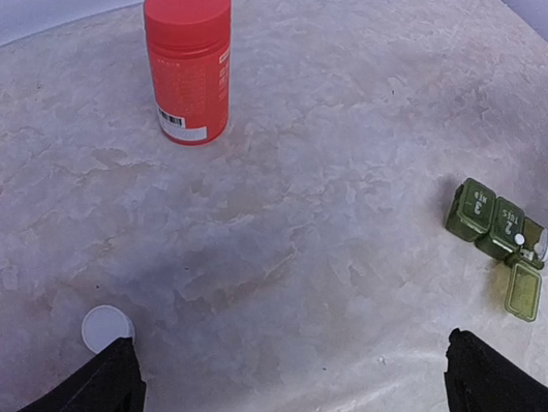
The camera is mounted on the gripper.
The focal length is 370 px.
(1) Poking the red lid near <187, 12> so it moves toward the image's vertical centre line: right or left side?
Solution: Left.
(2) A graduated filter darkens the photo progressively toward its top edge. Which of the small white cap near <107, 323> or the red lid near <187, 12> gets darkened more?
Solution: The red lid.
